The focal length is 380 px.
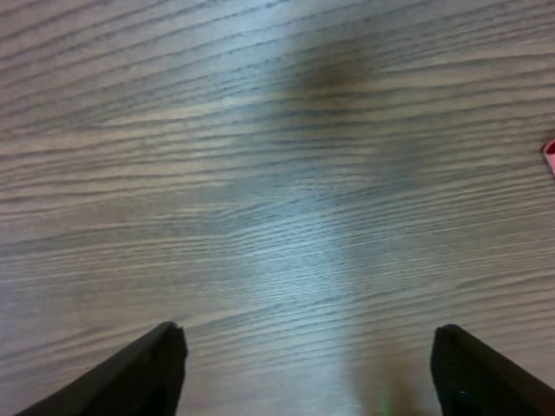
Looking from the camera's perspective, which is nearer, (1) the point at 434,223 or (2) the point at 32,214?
(1) the point at 434,223

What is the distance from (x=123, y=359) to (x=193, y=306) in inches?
9.62

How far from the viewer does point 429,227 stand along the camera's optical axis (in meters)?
0.256

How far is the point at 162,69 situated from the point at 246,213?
0.341ft

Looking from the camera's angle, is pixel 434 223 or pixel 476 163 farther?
pixel 434 223

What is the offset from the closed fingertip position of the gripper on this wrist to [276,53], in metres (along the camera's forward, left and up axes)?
(0.118, 0.008, 0.122)

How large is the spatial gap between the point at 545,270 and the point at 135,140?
0.304 m

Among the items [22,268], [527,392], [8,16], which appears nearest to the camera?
[527,392]

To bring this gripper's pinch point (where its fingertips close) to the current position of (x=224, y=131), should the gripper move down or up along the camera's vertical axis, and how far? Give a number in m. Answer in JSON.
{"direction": "up", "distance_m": 0.082}

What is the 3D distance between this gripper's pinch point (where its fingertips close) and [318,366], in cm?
26.1

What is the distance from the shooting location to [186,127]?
23.9cm

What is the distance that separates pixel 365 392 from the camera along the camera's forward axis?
34.2 cm

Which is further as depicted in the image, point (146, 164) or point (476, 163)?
point (146, 164)

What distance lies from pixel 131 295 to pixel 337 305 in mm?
164

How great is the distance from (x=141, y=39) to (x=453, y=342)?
218mm

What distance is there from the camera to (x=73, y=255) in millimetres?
295

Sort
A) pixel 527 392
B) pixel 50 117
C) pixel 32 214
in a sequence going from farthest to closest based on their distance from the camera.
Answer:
pixel 32 214 → pixel 50 117 → pixel 527 392

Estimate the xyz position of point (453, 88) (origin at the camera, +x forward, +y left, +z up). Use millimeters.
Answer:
(211, -103, 70)

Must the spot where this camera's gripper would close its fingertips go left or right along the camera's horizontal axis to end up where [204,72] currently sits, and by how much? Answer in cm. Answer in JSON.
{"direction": "left", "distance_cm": 5.0}

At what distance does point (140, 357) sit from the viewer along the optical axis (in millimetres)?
74

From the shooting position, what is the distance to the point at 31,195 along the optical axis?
10.75 inches

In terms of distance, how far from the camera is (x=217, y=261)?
286mm

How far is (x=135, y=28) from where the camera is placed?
215 millimetres

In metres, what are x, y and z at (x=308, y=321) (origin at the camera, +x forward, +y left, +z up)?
(0.306, -0.026, -0.093)

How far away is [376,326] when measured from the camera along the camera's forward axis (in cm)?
30.3

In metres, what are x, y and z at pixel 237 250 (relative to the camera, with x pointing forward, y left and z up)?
(0.279, 0.029, -0.031)

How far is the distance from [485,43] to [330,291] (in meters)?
0.196
